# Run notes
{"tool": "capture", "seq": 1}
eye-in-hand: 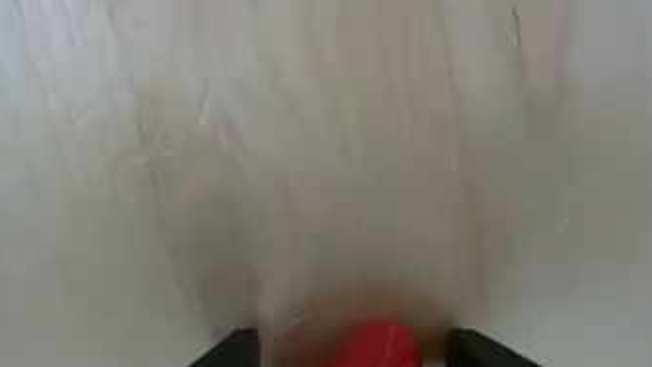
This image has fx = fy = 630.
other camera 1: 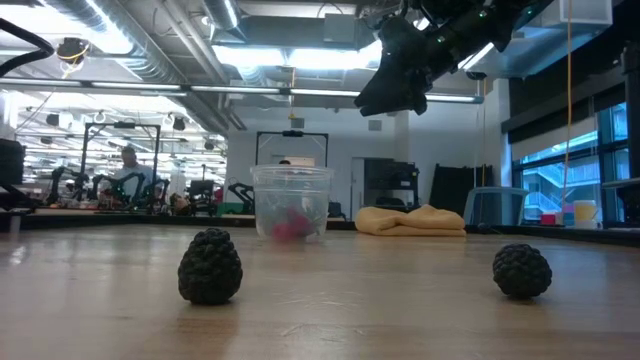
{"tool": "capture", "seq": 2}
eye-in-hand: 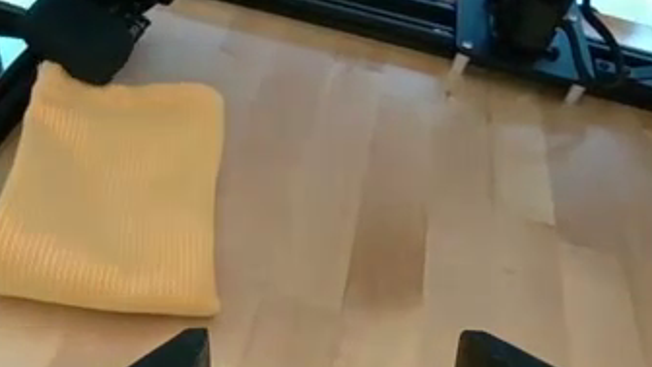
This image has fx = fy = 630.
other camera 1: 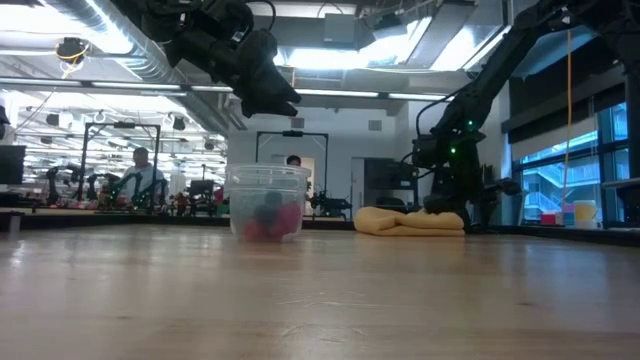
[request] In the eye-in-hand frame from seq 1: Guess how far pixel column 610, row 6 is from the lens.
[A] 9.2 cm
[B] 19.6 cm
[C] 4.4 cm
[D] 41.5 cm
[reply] A
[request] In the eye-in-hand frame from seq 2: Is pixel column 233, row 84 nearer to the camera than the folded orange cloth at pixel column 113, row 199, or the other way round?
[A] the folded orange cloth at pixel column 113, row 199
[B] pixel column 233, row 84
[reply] A
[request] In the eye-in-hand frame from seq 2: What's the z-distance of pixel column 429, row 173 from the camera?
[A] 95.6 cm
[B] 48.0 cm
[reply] B
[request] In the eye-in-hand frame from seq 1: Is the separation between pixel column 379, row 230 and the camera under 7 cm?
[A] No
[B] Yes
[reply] A
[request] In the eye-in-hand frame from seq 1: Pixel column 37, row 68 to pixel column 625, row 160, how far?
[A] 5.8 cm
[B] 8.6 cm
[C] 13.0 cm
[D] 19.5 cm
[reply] B
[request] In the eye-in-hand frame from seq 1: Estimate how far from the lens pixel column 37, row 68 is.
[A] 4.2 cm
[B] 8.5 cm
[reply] B
